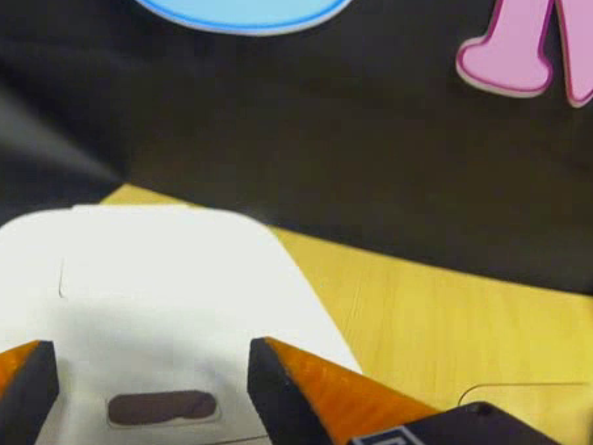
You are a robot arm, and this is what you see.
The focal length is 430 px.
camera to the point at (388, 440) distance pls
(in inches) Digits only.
3.4
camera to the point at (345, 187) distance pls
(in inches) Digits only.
20.8
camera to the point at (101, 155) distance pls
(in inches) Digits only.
23.3
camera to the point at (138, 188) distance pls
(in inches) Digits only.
25.4
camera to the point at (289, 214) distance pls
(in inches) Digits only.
22.7
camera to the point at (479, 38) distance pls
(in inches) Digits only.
14.3
